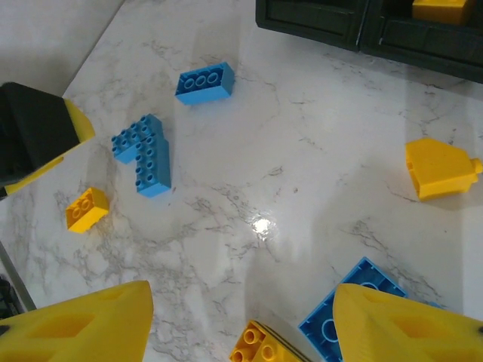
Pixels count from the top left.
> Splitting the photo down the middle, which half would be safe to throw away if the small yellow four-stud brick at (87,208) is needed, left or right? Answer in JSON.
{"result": "right"}
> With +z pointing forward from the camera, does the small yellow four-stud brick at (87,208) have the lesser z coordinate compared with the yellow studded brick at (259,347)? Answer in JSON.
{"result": "no"}
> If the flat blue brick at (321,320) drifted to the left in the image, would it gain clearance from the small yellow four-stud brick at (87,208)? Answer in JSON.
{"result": "no"}
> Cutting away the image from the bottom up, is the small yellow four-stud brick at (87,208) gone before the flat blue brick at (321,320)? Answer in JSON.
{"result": "no"}
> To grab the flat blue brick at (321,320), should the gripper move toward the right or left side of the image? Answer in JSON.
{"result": "right"}
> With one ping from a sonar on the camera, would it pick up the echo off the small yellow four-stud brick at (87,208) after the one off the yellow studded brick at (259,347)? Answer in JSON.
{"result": "yes"}
